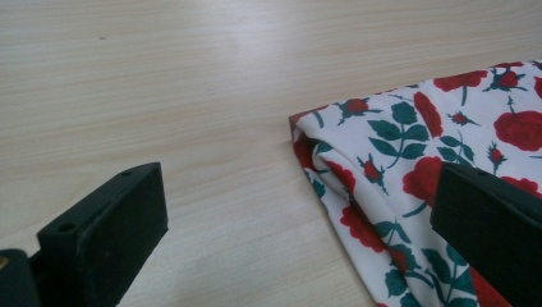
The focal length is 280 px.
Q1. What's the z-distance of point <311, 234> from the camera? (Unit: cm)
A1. 15.0 cm or so.

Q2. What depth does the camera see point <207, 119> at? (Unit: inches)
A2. Maybe 7.3 in.

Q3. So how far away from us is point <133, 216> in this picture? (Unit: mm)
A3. Looks like 72 mm.

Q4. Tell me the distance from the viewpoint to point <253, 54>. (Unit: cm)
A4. About 22.6 cm from the camera.

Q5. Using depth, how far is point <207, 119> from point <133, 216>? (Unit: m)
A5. I get 0.119 m.

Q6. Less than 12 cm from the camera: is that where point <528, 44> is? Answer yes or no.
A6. No

